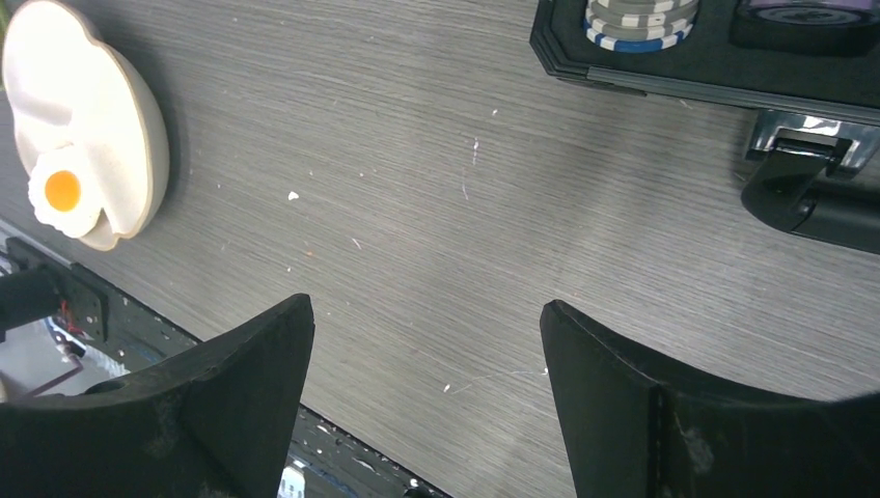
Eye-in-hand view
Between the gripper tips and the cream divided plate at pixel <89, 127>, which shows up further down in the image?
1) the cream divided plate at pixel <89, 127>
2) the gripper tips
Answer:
2
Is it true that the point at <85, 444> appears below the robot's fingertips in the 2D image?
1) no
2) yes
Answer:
2
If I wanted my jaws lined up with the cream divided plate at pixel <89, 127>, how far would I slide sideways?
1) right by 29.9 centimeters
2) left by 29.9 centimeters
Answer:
2
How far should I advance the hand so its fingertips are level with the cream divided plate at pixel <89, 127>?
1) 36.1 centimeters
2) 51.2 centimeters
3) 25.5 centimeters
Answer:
3
